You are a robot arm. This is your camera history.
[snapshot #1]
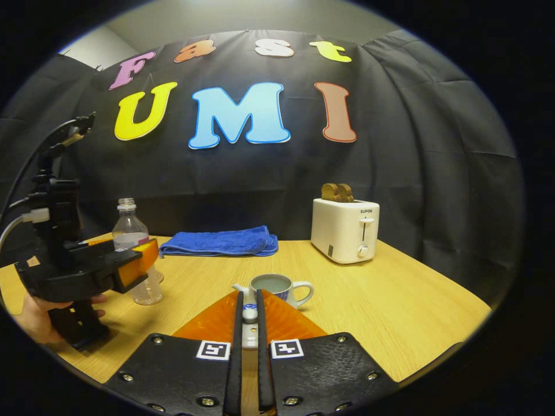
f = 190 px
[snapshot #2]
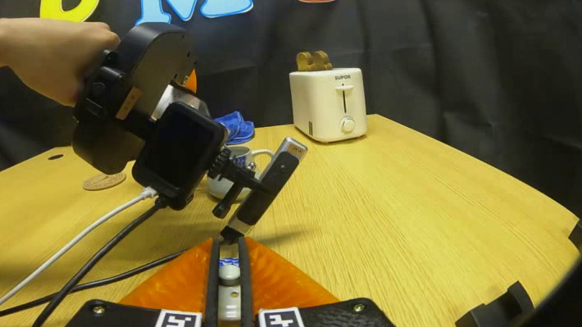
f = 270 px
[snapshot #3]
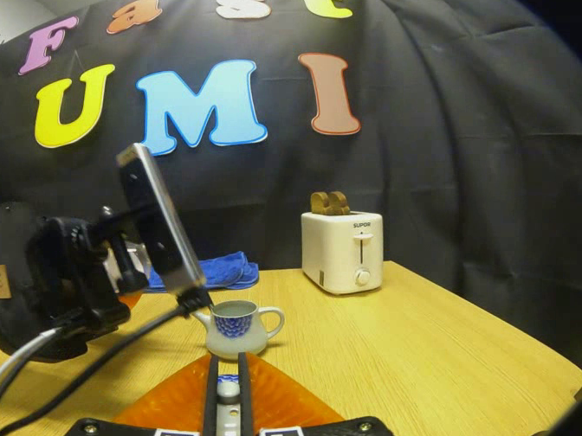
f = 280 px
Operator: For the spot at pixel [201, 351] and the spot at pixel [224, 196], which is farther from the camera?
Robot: The spot at pixel [224, 196] is farther.
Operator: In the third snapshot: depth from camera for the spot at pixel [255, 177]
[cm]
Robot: 70.1 cm from the camera.
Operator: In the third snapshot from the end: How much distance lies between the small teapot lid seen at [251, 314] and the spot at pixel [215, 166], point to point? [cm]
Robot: Estimated: 56.7 cm.
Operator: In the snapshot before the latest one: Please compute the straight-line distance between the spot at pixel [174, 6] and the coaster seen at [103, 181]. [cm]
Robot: Around 57.1 cm, point to point.
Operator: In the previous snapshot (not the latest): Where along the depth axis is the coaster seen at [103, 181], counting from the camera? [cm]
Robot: About 39.9 cm.
